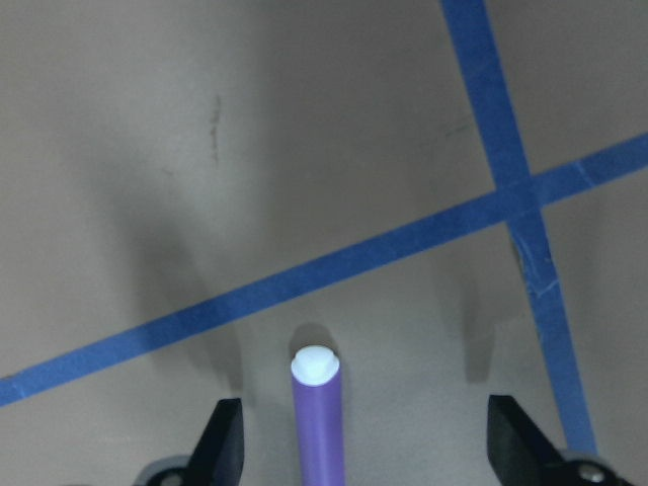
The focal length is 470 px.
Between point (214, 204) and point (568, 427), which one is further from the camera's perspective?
point (568, 427)

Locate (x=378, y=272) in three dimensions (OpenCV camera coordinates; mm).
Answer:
(16, 9, 143)

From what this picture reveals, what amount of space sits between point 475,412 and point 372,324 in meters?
0.05

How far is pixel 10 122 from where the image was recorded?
0.408 feet

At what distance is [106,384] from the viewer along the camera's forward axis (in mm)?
157

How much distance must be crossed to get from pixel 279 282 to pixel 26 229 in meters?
0.07

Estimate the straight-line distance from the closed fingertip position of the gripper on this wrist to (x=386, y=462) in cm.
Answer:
2.8

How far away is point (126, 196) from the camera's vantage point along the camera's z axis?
0.436 feet

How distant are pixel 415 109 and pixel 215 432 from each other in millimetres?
102

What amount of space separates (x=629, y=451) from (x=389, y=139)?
0.15 m

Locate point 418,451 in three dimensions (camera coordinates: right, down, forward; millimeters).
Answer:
(34, 75, 171)

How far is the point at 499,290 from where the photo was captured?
14.7 cm

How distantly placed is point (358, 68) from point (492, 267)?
2.80 inches

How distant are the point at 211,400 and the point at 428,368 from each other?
7.5 cm

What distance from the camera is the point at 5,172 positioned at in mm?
129

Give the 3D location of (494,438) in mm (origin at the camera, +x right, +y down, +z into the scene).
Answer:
(51, 59, 143)

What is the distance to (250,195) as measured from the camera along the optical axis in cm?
13.4

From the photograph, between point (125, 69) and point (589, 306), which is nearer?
point (125, 69)

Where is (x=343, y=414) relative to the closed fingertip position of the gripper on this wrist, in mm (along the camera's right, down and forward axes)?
(-6, 2, 4)

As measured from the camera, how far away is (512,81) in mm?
123

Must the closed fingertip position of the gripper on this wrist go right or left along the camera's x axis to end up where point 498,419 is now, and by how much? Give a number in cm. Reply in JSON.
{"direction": "right", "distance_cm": 3.8}

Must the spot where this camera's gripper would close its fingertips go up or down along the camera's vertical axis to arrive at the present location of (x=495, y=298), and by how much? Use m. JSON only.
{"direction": "up", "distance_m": 0.041}

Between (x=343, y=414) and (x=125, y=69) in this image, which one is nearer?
(x=125, y=69)

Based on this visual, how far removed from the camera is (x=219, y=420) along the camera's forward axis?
0.13m

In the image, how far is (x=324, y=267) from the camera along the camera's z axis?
14.2 centimetres
